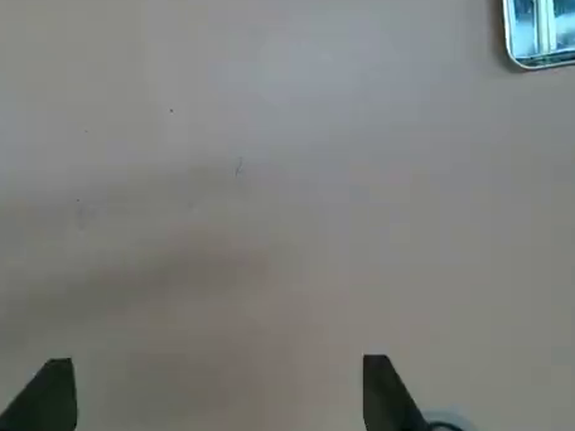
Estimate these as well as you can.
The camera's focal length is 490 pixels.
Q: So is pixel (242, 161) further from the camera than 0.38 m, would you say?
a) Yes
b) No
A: a)
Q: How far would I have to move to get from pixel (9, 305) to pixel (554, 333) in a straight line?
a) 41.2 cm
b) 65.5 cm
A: b)
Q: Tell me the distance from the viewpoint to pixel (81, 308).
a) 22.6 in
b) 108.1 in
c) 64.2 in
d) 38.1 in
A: a)
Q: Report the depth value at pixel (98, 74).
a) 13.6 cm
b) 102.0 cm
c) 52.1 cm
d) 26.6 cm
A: c)
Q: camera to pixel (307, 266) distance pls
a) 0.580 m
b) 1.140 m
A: a)
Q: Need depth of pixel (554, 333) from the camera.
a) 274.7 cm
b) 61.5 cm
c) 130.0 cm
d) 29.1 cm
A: b)
